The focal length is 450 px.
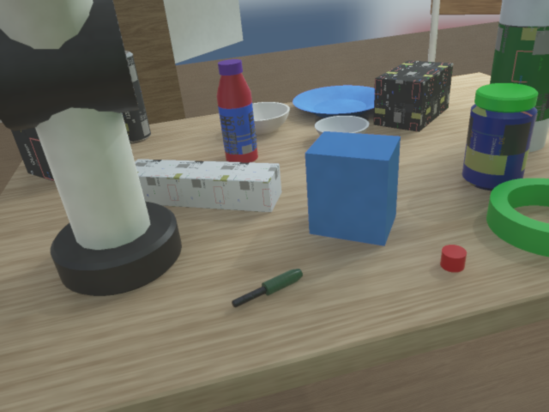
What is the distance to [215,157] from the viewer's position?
2.079 ft

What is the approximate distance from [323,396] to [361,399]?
3.60 inches

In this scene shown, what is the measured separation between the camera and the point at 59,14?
0.950 feet

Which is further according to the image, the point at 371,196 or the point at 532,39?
the point at 532,39

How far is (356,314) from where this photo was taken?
1.122 feet

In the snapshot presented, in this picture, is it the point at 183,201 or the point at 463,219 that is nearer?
the point at 463,219

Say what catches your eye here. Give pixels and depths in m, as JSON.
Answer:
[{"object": "plate", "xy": [336, 100], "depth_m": 0.803}, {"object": "box", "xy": [412, 94], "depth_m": 0.633}, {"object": "jar", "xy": [499, 134], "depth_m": 0.450}]

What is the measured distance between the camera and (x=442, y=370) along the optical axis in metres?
1.142

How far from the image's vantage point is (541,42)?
0.499m

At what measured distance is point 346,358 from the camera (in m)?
0.321

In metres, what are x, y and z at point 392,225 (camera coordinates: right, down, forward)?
(0.117, 0.019, 0.444)

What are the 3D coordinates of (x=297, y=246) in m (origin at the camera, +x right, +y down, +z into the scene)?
(0.022, 0.039, 0.427)

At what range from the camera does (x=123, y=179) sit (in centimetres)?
37.3

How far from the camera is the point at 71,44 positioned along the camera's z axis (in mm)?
303

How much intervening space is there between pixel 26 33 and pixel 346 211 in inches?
11.20

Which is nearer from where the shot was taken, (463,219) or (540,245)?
(540,245)

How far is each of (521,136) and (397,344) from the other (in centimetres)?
26.2

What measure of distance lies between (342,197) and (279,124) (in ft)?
0.995
